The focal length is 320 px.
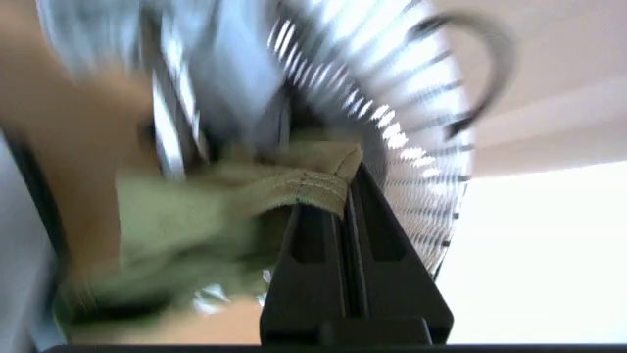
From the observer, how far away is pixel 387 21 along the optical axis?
1.420 ft

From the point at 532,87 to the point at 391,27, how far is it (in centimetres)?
40.8

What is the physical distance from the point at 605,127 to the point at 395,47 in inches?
19.97

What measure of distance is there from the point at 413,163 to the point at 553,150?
0.483m

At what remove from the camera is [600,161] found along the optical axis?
66.1cm

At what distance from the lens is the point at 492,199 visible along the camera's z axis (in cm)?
87.5

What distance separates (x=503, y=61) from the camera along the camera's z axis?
1.978 ft

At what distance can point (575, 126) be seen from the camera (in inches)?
26.05

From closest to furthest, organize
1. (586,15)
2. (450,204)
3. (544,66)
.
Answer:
(450,204) → (586,15) → (544,66)

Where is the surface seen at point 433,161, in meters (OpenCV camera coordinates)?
(0.163, -0.023, 0.426)

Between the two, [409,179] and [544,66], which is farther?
[544,66]

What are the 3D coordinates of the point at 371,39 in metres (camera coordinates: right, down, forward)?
(0.087, -0.202, 0.463)

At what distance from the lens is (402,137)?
1.546 ft

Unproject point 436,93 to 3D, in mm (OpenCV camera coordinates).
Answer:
(167, -113, 424)

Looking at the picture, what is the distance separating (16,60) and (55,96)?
0.075m

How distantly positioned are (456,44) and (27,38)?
0.761 m

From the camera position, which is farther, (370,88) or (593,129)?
(593,129)

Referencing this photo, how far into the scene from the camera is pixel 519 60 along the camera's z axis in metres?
0.602

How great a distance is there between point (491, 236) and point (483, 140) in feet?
0.823

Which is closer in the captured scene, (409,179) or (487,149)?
(409,179)

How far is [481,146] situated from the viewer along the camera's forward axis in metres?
0.826

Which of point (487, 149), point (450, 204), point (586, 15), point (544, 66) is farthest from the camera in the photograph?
point (487, 149)

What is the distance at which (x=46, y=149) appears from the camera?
1.733ft
